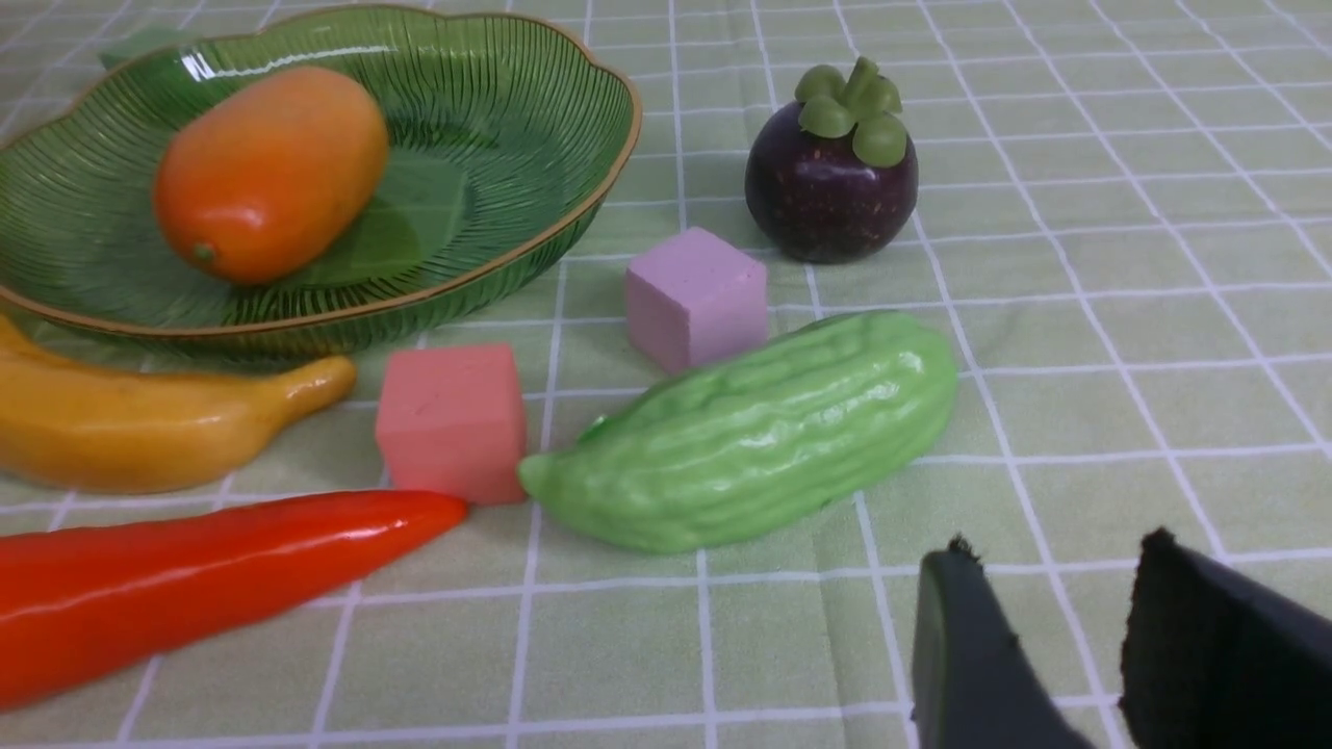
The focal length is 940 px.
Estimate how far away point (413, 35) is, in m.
0.46
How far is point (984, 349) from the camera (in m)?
0.33
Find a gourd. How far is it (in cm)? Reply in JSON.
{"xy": [749, 427], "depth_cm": 24.6}
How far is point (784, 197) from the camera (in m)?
0.35
